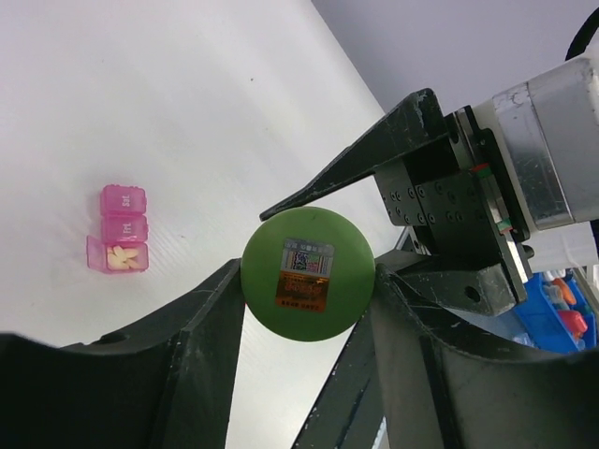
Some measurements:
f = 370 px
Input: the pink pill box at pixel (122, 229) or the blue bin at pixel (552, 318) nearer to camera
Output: The pink pill box.
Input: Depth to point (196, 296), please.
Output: 10.3 centimeters.
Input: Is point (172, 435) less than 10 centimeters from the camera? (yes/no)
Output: Yes.
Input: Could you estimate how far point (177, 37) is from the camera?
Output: 46.9 centimeters.
